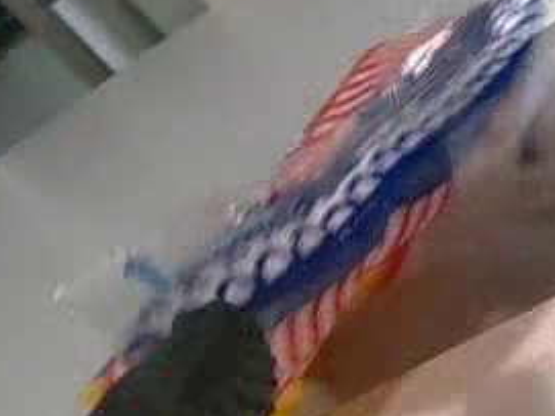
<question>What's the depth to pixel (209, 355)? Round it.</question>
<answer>9 centimetres</answer>
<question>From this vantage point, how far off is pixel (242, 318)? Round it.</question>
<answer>10 centimetres</answer>
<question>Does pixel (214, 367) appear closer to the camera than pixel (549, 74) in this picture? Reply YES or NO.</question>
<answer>YES</answer>
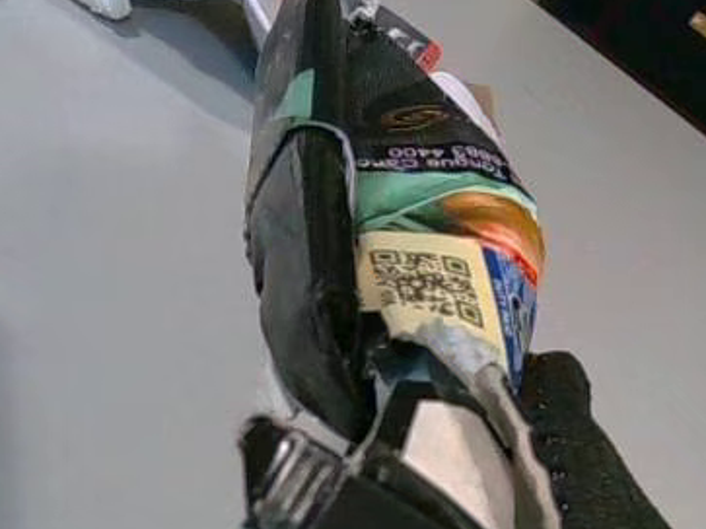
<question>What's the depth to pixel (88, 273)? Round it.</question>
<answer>21 centimetres</answer>
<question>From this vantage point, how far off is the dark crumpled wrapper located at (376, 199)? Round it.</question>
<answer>9 centimetres</answer>
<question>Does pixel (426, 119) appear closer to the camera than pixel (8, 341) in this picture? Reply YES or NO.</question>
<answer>YES</answer>
